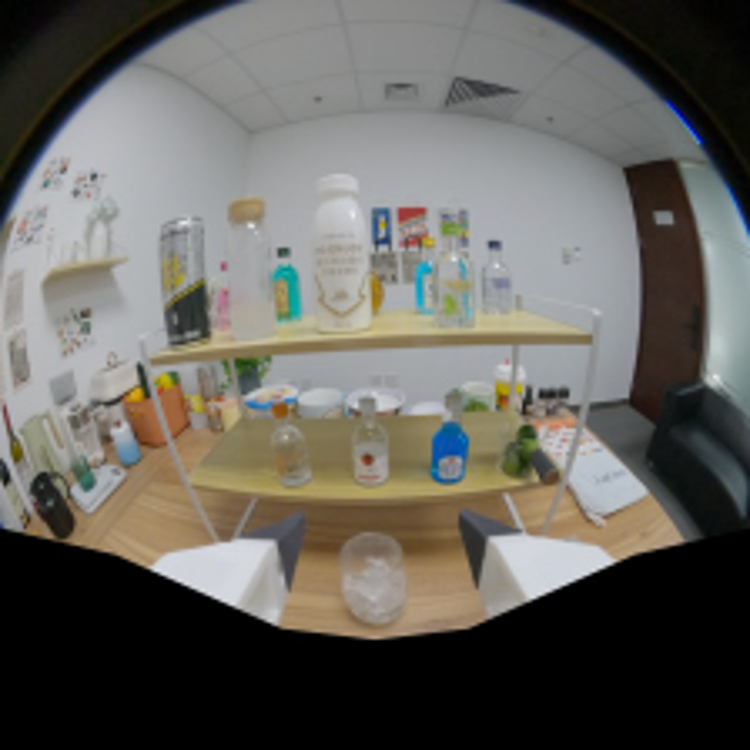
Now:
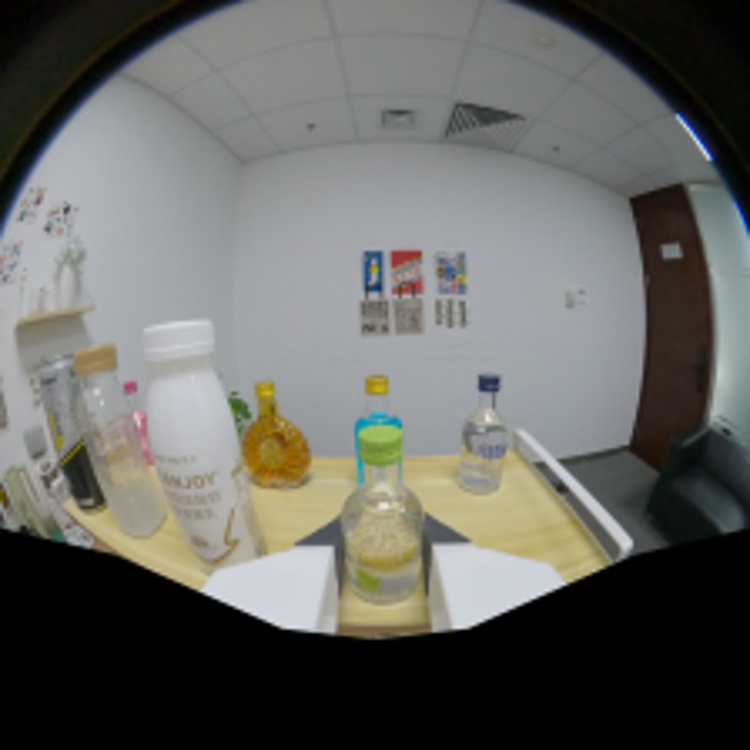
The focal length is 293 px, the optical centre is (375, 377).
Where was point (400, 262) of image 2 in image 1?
[406, 218]
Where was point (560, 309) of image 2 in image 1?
[558, 264]
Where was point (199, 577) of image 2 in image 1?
[325, 337]
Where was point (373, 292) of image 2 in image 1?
[382, 245]
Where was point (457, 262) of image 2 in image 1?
[459, 218]
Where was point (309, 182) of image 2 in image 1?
[318, 148]
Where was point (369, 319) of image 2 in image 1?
[379, 270]
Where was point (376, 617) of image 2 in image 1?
[456, 332]
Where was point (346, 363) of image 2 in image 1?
hidden
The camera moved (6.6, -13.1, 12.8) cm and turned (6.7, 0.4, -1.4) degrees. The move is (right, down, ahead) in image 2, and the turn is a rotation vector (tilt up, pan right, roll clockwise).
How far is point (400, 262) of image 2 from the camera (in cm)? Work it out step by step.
In image 1: (406, 218)
Lens distortion: too large to triangulate
Depth ≈ 179.8 cm
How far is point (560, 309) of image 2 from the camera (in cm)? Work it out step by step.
In image 1: (558, 264)
Lens distortion: too large to triangulate
Depth ≈ 180.7 cm
